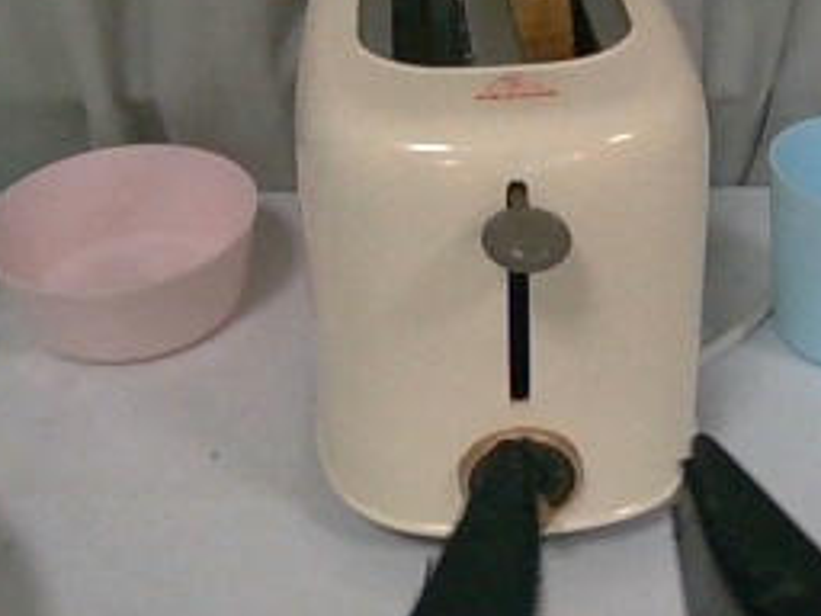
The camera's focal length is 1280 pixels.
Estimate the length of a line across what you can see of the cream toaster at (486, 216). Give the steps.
Real size ≈ 12.1 cm
Opposite edges: (303, 216), (703, 216)
Size in pixels = 703 - 303 = 400 px
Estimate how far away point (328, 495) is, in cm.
45.8
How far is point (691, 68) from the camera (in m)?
0.396
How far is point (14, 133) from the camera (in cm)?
61.6
